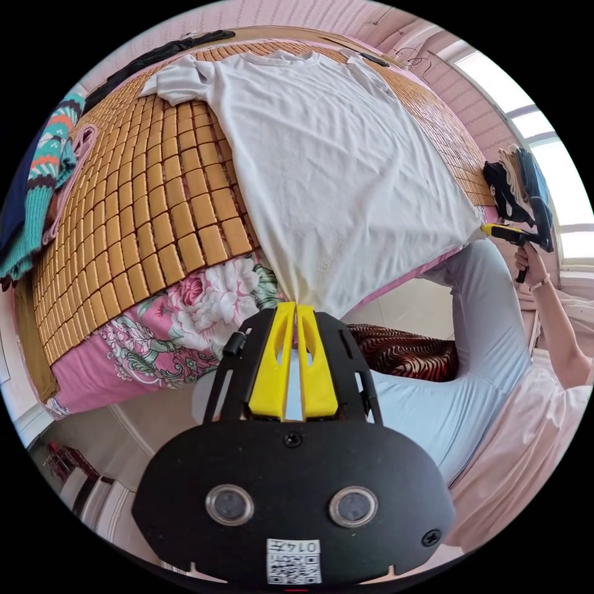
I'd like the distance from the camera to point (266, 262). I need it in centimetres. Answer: 17.6
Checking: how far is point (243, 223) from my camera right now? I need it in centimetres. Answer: 16.5
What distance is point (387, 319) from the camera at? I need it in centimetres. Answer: 84.9
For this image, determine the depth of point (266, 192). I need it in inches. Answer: 6.5
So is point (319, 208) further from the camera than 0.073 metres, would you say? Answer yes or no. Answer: yes
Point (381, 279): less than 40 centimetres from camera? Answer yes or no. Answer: yes
